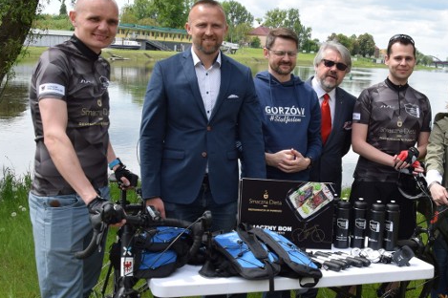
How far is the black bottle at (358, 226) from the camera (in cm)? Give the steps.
Endpoints: (360, 198), (358, 248)
Physical size ≈ 28.5 cm
Size in the image = √((360 − 358)² + (248 − 198)²) = 50 px
Focal length ≈ 620 px
Distance from the camera = focal length × physical size ÷ size in the image = 620 × 28.5 ÷ 50 = 353.4 cm
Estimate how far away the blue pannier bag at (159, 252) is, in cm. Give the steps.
Endpoints: (132, 252), (190, 252)
Physical size ≈ 26.4 cm
Size in the image = 190 − 132 = 58 px
Distance from the camera = focal length × physical size ÷ size in the image = 620 × 26.4 ÷ 58 = 282.2 cm
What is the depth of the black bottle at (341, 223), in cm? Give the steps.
Endpoints: (343, 199), (341, 248)
Physical size ≈ 28.3 cm
Size in the image = √((343 − 341)² + (248 − 199)²) = 49 px
Distance from the camera = focal length × physical size ÷ size in the image = 620 × 28.3 ÷ 49 = 358.1 cm
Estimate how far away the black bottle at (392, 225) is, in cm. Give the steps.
Endpoints: (393, 200), (390, 251)
Physical size ≈ 28.8 cm
Size in the image = √((393 − 390)² + (251 − 200)²) = 51 px
Distance from the camera = focal length × physical size ÷ size in the image = 620 × 28.8 ÷ 51 = 350.1 cm
